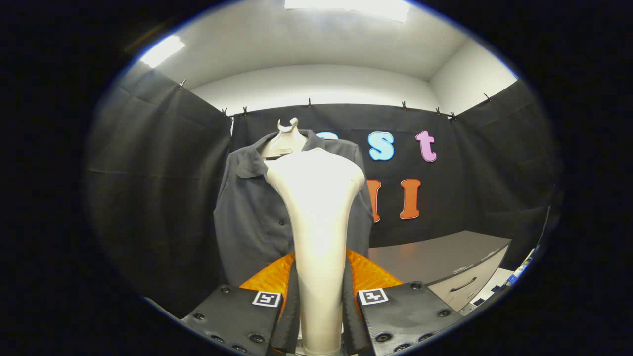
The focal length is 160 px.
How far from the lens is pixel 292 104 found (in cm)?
130.6

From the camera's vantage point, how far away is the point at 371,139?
1.164 metres

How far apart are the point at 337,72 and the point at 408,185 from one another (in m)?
2.117

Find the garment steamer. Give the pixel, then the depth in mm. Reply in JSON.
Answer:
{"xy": [317, 217], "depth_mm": 117}

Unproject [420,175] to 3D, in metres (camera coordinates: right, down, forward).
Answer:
(0.778, -0.081, 1.093)

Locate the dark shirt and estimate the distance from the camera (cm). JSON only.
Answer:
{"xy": [252, 217], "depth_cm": 41.3}

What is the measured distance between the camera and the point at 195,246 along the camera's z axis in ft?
2.329

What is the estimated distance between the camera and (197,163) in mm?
875

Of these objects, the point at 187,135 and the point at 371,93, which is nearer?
the point at 187,135

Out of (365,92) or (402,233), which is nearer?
(402,233)

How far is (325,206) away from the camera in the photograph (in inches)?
4.74

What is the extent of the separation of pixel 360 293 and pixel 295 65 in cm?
295.8

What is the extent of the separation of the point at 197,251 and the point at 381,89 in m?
2.804

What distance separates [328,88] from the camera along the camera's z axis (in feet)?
5.923

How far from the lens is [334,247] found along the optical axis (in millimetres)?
109

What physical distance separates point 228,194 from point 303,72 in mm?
2435

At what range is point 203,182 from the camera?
91.8 centimetres

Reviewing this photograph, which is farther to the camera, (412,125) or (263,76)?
(263,76)

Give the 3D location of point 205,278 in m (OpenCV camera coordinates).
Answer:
(-0.767, 0.716, 0.682)
